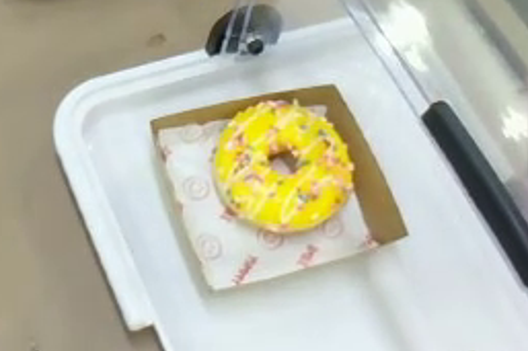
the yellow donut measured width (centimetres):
9.4
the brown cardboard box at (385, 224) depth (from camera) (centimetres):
49.2
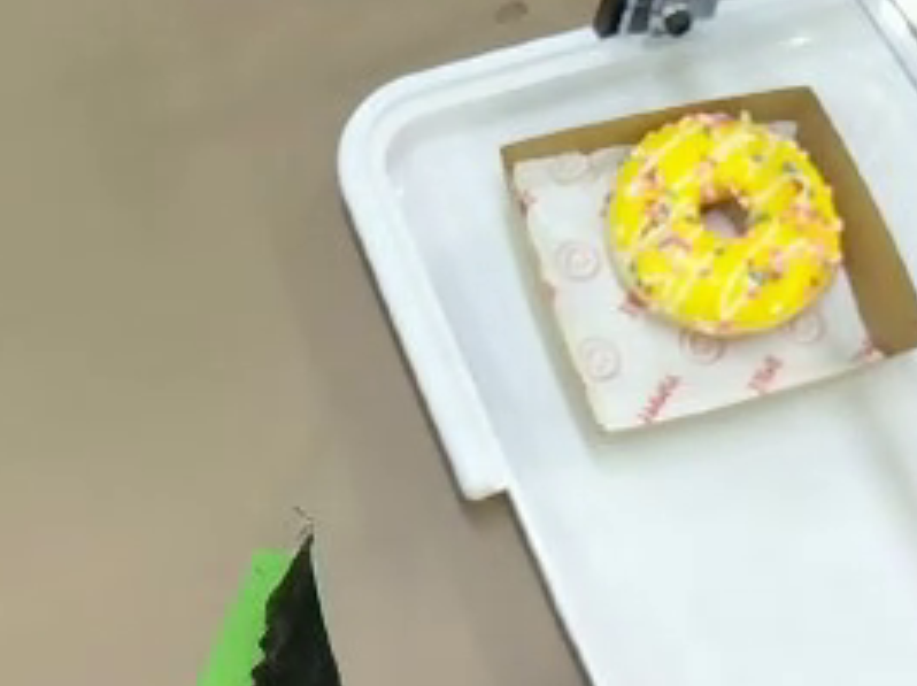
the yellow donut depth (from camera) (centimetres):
48.1
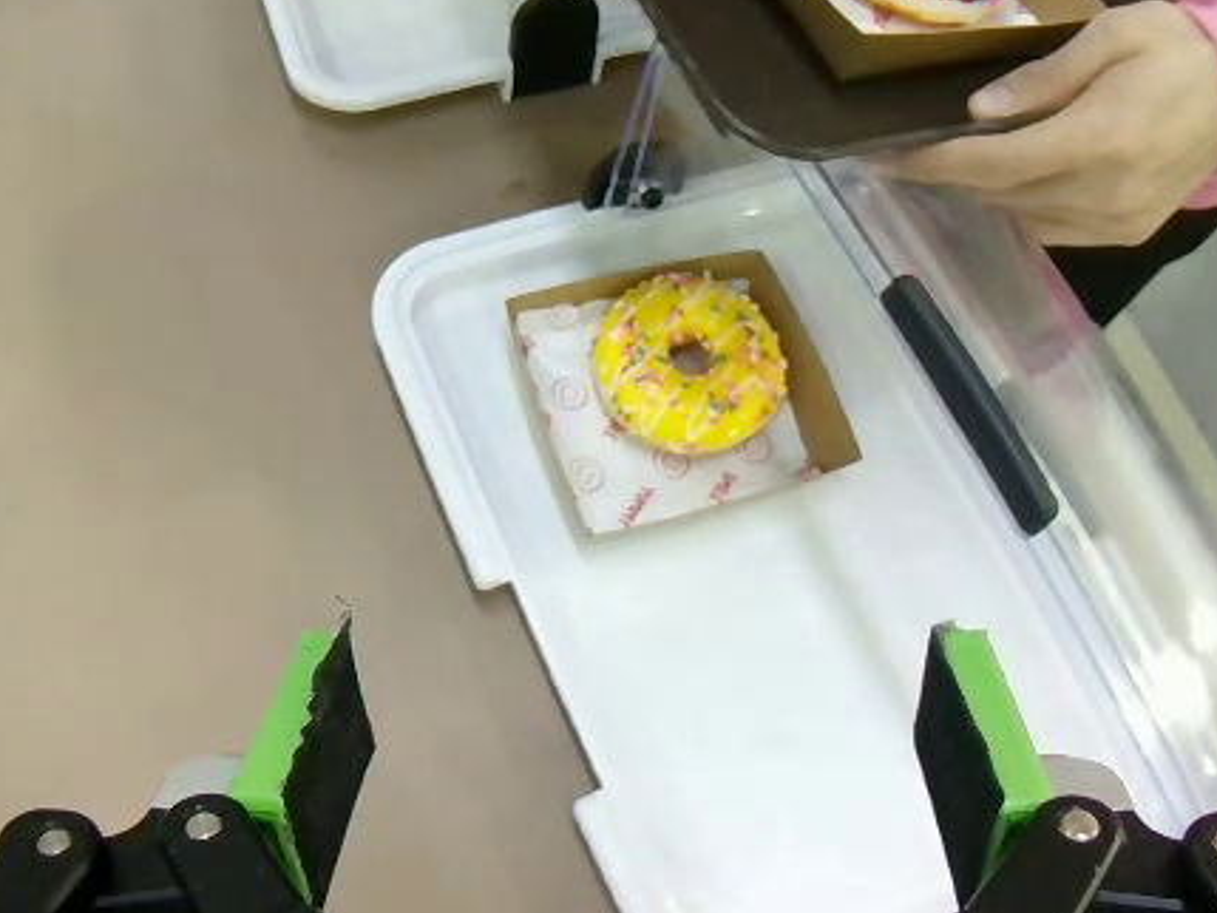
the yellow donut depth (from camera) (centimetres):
48.3
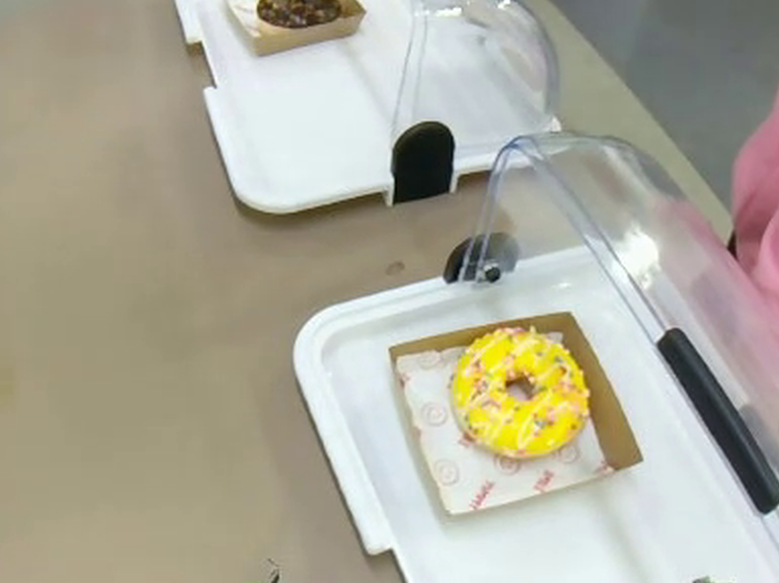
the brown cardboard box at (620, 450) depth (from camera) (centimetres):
49.2
